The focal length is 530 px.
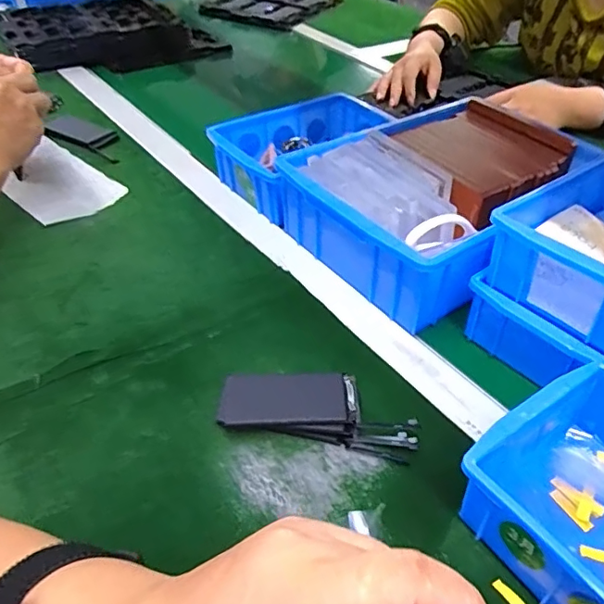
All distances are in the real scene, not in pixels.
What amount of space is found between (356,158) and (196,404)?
0.900 feet

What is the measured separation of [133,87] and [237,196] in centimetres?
48.6

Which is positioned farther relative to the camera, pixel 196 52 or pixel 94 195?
pixel 196 52

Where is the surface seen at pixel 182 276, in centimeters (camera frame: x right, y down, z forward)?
(-11.0, -2.2, 50.5)

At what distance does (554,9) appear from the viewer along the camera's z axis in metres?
0.859

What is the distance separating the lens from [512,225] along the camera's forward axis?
355mm

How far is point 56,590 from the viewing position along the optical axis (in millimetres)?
204

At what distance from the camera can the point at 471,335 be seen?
0.433m

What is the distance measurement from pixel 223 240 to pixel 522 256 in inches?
12.09

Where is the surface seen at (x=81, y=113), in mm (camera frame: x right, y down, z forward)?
(-304, -259, 776)

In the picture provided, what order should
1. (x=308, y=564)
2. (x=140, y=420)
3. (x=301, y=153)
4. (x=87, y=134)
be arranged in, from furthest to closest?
(x=87, y=134)
(x=301, y=153)
(x=140, y=420)
(x=308, y=564)

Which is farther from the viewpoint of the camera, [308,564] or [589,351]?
[589,351]

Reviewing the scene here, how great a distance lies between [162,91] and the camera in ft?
3.329

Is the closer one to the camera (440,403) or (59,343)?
(440,403)

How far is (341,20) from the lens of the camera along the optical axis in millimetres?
1235

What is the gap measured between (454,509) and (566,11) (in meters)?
0.858

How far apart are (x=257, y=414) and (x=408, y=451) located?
106 mm

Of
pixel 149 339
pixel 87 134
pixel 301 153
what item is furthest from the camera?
pixel 87 134

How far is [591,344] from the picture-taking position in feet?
1.120

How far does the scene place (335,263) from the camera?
50.7cm

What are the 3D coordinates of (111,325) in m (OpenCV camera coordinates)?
(-0.158, 0.021, 0.452)

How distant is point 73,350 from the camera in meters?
0.427

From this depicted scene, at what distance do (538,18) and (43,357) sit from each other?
92.0cm
